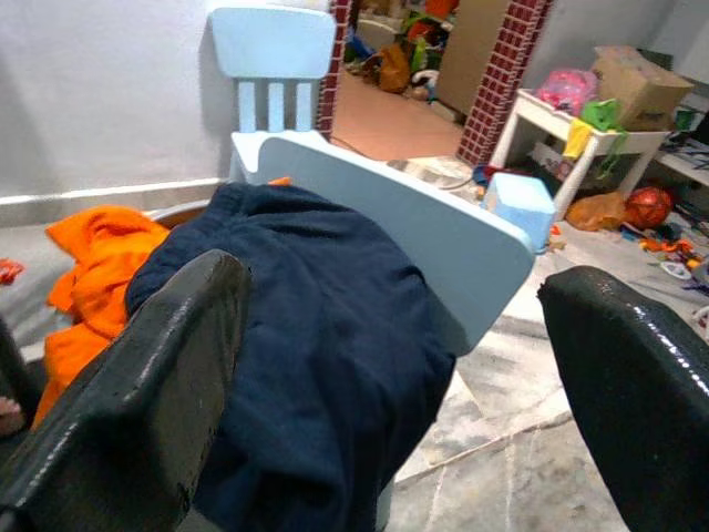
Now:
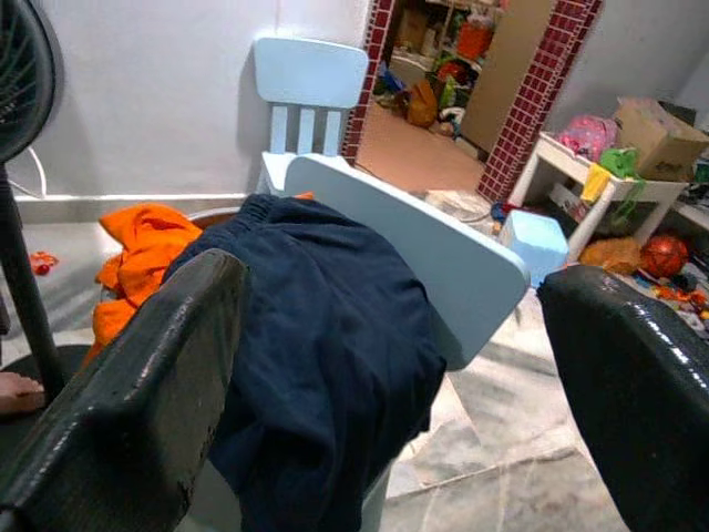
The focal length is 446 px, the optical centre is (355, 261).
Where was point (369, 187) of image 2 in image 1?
[352, 166]
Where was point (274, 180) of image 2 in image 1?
[246, 162]
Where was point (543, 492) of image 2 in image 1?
[549, 459]
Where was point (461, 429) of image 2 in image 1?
[463, 404]
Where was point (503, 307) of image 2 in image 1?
[509, 288]
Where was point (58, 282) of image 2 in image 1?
[26, 290]
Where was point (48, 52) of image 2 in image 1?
out of view
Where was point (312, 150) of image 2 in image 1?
[285, 126]
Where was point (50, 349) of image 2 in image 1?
[20, 367]
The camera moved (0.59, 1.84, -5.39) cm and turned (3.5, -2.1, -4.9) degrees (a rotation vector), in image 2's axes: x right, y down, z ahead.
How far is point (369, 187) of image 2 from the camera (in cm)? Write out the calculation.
Match in image 1: (352, 166)
Lens distortion: small
Without the rotation = (352, 166) rotated by (-3.5, 2.1, 4.9) degrees = (375, 195)
Shift in y = 195 − 187 = 8 px, too small to triangulate
Estimated depth ≈ 60.8 cm
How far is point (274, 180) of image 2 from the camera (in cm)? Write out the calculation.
Match in image 1: (246, 162)
Lens distortion: small
Without the rotation = (246, 162) rotated by (-3.5, 2.1, 4.9) degrees = (272, 183)
Shift in y = 183 − 180 = 3 px, too small to triangulate
Estimated depth ≈ 133.4 cm
